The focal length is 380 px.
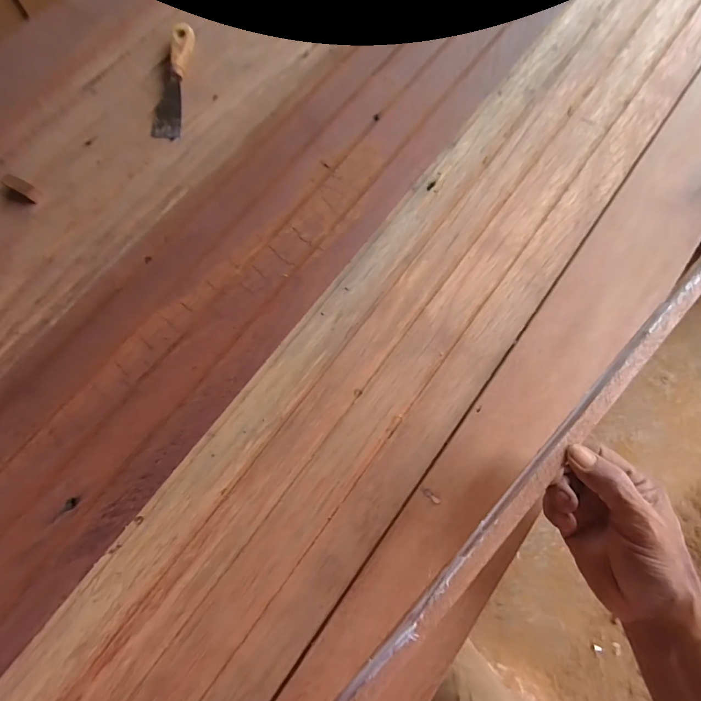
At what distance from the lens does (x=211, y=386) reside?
40.7 centimetres

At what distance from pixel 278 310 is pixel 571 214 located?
0.361 meters

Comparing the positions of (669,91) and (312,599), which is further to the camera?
(669,91)

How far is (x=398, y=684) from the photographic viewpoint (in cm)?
32.7

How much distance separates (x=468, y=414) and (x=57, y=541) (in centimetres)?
42.0

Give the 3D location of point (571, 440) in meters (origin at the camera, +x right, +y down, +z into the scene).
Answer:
(0.174, 0.071, 0.302)

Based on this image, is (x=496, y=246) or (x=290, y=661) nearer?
(x=290, y=661)

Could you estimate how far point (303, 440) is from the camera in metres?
0.390

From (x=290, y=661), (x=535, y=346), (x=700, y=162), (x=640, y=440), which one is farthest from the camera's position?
(x=640, y=440)

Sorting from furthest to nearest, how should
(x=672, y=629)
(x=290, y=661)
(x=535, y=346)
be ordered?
(x=535, y=346) → (x=290, y=661) → (x=672, y=629)

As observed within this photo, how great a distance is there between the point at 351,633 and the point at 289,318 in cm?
30.7

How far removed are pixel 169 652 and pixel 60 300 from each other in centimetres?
37.7

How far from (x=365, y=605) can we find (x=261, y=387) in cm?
22.7

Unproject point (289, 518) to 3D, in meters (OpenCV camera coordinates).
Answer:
(-0.059, 0.163, 0.371)

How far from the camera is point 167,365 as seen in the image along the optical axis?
41.2cm

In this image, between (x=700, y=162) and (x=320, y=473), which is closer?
(x=320, y=473)

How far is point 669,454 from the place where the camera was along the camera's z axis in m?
1.194

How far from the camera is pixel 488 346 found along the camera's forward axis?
1.353 feet

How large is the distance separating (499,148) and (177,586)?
0.601 m

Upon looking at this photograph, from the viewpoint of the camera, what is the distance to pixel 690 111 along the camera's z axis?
0.485 m

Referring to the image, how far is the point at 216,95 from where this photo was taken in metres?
0.506

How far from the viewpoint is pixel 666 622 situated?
0.260 meters

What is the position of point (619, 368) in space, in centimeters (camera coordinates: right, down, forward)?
(22.4, 1.5, 31.8)
